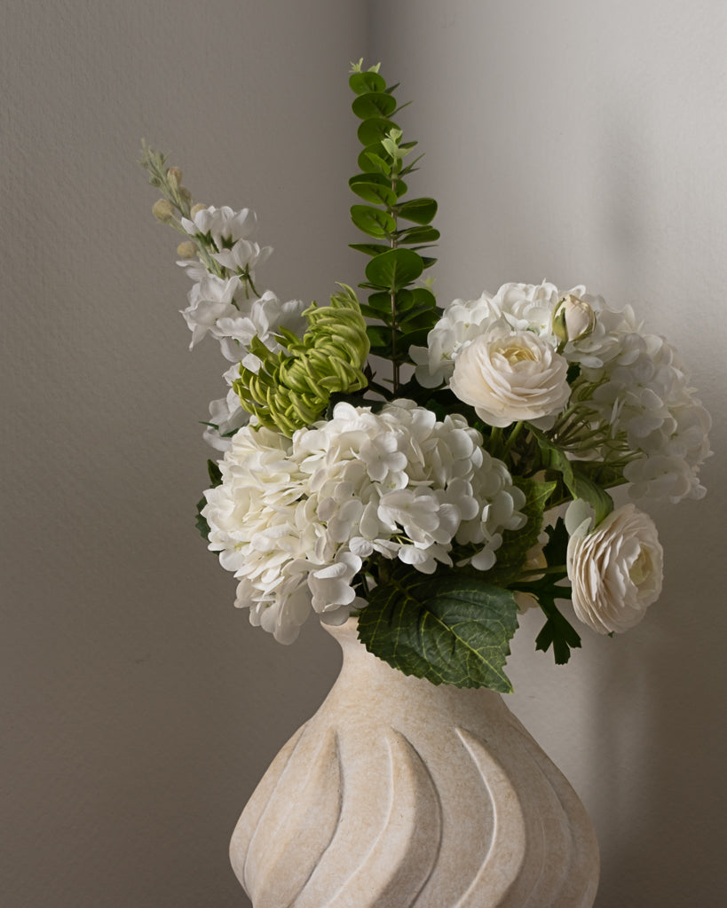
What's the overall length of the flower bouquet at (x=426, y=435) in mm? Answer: 366 millimetres
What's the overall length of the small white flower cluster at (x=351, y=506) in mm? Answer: 161 millimetres
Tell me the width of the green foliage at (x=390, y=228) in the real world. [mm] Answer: 45 millimetres
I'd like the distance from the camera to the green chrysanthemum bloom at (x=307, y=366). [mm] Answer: 696 millimetres
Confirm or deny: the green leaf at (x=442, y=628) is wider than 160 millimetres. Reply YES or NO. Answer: NO
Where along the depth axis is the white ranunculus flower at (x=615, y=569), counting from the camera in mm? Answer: 687 millimetres
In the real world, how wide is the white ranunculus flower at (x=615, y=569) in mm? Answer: 70 millimetres
